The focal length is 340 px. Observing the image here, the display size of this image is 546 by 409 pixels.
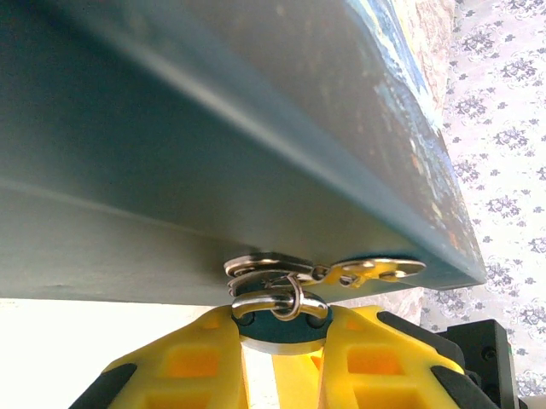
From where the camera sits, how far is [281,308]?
0.076m

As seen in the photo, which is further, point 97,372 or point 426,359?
point 97,372

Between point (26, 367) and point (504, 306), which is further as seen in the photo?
point (504, 306)

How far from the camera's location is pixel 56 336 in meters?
0.122

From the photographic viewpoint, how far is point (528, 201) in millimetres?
510

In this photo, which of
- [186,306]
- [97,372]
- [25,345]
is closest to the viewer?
[25,345]

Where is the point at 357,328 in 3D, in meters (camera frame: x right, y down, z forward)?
(0.019, 0.028, 0.076)

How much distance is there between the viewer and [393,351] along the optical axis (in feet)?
0.219

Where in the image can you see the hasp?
(341,271)

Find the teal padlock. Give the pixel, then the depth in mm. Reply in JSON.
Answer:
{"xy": [277, 331], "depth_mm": 78}

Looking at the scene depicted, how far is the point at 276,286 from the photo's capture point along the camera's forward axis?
0.078 meters

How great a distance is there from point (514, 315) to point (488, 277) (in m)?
0.064

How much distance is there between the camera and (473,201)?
0.550 metres

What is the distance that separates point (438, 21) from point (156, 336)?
568 millimetres

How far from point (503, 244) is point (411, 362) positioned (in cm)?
57.1

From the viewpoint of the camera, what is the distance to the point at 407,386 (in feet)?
0.183

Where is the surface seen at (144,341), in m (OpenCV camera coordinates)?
(-0.058, 0.062, 0.152)

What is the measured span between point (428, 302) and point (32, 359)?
591 mm

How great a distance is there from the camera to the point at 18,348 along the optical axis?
11.3cm
